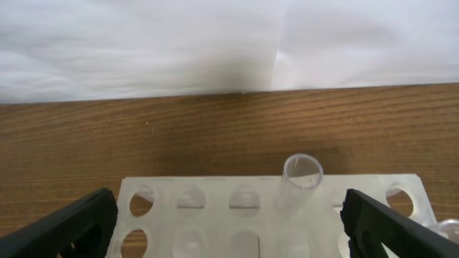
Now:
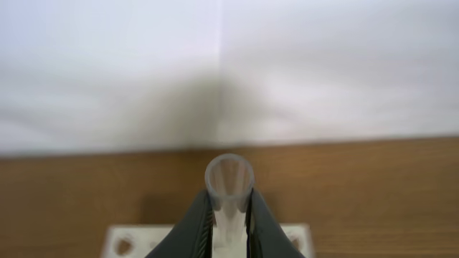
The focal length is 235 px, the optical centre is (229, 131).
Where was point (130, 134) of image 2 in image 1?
[158, 68]
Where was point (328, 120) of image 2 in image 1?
[439, 44]
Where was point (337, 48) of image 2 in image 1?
out of view
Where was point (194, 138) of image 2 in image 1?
[240, 75]
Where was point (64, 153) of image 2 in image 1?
[83, 97]
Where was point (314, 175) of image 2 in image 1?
[405, 127]
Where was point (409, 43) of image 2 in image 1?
out of view
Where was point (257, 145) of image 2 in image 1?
[322, 86]
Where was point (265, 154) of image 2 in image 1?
[333, 99]
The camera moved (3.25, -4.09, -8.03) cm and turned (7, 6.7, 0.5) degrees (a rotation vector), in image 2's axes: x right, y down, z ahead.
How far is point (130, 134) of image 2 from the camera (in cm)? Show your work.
Same point in image 1: (158, 68)
Lens distortion: small
Without the rotation = (158, 68) rotated by (-7, -6.7, -0.5) degrees = (129, 97)
Shift in y = 97 - 134 = -37 px
Pixels from centre = 97 - 131 = -34 px
Depth = (focal length * move down - pixels from centre * move ahead) / shift = (235 * (-4.09) - (-34) * (-8.03)) / (-37) = (-961.15 - 273.02) / (-37) = -1234.17 / (-37) = 33.4 cm
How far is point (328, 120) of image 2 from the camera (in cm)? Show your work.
Same point in image 1: (439, 44)
Lens distortion: small
Without the rotation = (439, 44) rotated by (-7, -6.7, -0.5) degrees = (388, 80)
Shift in x = 388 - 328 = 60 px
Pixels from centre = 388 - 229 = 159 px
Depth = (focal length * move right - pixels from centre * move ahead) / shift = (235 * 3.25 - 159 * (-8.03)) / 60 = (763.75 - (-1276.77)) / 60 = 2040.52 / 60 = 34.0 cm
